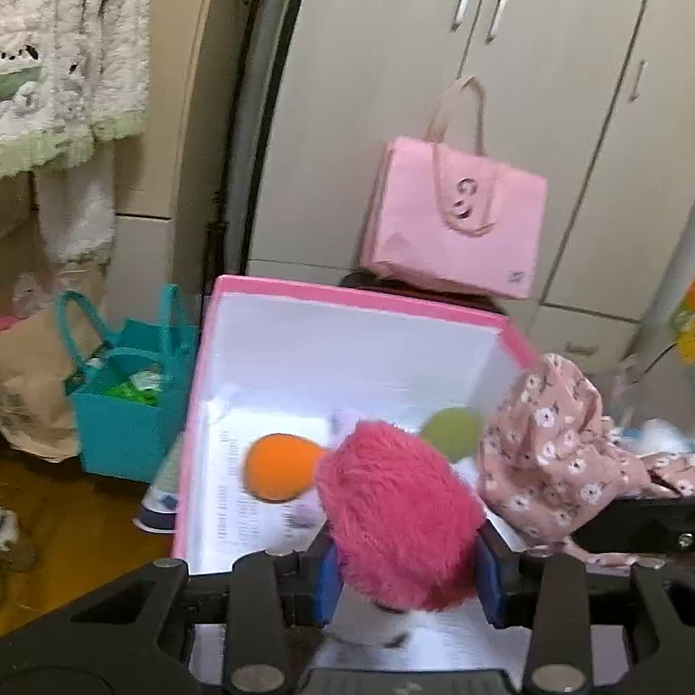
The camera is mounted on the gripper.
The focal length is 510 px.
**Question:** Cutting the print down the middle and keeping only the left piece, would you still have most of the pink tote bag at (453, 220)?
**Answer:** no

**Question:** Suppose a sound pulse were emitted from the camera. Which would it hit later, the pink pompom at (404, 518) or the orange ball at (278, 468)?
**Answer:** the orange ball

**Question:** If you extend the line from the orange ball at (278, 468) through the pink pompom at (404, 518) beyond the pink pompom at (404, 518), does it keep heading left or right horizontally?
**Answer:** right

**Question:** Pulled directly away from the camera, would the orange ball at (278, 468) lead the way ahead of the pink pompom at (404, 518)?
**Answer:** yes

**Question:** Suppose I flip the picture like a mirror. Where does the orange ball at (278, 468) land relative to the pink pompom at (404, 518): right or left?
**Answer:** right

